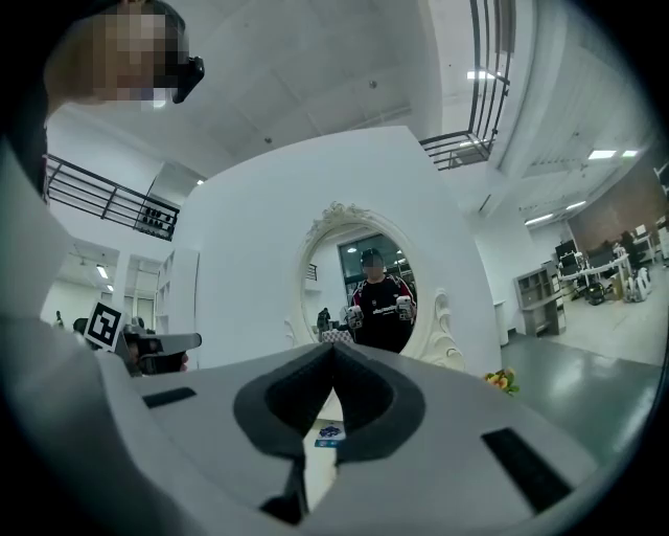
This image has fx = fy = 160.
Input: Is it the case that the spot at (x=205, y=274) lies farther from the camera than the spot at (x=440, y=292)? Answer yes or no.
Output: Yes.
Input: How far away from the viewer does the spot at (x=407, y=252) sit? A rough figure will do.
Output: 0.50 meters.
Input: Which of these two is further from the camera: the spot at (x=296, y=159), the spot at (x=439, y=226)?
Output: The spot at (x=296, y=159).
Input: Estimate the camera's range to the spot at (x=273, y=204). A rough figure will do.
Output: 0.87 meters.
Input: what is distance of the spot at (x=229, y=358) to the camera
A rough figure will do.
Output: 0.82 meters.
